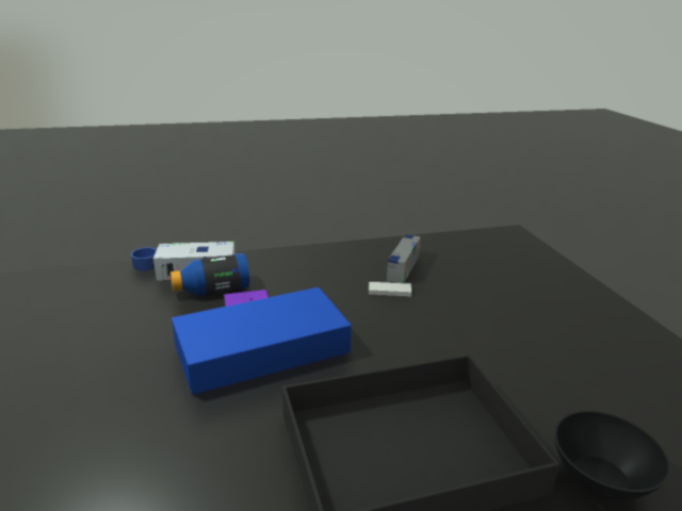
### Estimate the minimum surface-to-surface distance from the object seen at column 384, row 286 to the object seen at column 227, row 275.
0.190m

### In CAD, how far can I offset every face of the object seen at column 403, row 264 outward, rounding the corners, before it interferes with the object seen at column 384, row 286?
0.010m

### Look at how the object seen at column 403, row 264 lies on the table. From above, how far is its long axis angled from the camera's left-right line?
69°

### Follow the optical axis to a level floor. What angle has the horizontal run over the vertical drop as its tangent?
64°

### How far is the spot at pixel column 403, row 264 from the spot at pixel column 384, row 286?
0.049m

